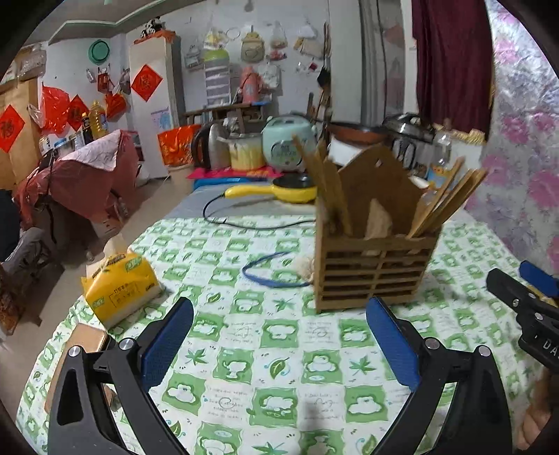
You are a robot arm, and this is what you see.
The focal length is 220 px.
- distance from camera to the green-and-white checked tablecloth at (280, 350): 22.1 centimeters
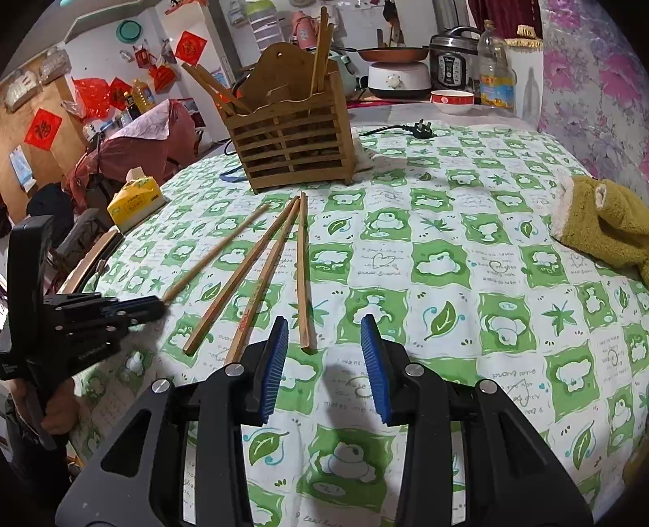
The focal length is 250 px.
- distance from camera to point (293, 135): 26.8 centimeters
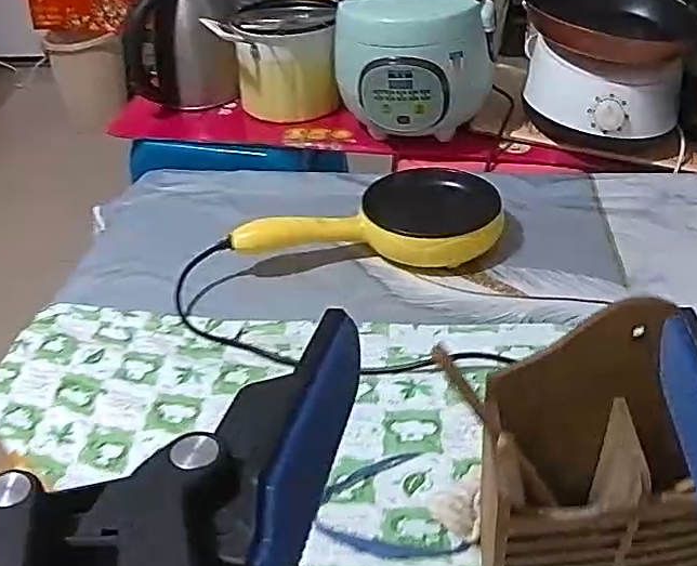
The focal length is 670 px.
- distance from camera to the yellow electric pan at (428, 220): 67.6 centimeters
